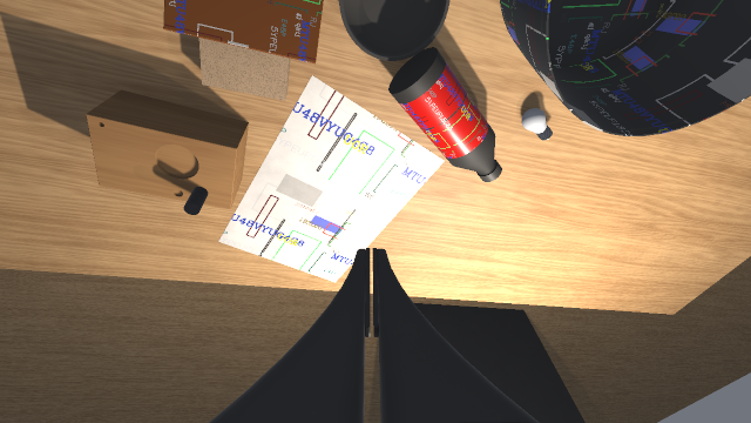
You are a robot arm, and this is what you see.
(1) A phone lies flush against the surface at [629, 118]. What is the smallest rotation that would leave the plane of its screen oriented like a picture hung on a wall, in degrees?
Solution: 9
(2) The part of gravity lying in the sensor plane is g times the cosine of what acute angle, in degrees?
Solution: 51
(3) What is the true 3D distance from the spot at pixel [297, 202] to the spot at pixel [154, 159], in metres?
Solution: 0.19
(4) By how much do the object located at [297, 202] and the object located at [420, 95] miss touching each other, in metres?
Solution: 0.02
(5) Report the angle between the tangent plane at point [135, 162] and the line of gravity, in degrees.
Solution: 90
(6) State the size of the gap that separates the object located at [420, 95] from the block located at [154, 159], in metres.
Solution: 0.17
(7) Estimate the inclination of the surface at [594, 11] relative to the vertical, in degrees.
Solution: 90
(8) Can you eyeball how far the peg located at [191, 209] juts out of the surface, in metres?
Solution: 0.03
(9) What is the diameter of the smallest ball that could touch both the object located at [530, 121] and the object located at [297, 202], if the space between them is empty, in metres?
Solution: 0.11
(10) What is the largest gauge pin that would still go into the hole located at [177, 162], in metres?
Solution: 0.04
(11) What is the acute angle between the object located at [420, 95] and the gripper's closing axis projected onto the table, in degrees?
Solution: 49
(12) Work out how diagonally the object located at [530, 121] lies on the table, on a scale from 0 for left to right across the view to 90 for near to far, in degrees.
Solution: 42
